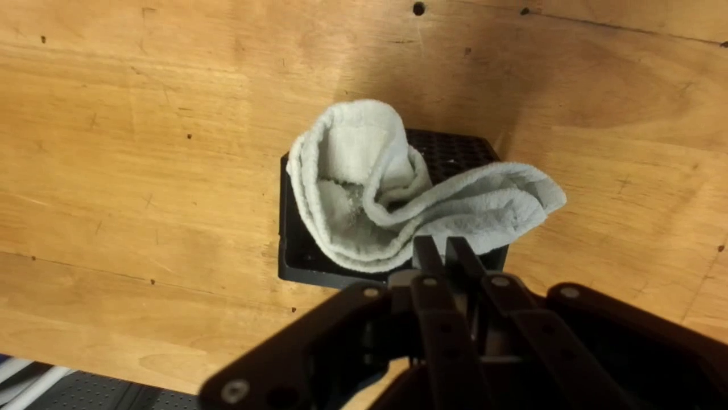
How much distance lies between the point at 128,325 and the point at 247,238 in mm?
193

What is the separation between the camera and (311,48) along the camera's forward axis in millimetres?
337

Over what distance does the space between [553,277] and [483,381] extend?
34.6 cm

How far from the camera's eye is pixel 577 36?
1.018 ft

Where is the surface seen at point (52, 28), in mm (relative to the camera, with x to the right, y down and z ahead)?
(-267, -152, 356)

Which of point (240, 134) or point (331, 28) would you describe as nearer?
point (331, 28)

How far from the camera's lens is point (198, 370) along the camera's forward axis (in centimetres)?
48.4

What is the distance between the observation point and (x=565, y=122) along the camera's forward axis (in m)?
0.334

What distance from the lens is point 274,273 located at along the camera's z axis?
42.2 centimetres

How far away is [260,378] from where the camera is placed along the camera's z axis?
0.087m

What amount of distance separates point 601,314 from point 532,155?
0.852ft

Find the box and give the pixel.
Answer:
[319,277]

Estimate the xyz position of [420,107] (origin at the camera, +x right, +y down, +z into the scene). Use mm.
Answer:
(45, -82, 344)

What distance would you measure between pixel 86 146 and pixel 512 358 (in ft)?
1.412

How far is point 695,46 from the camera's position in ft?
0.997

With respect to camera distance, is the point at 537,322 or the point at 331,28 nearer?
the point at 537,322

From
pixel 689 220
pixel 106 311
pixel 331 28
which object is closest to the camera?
pixel 331 28

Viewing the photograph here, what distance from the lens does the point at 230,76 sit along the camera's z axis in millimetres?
353

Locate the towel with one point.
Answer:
(489,207)
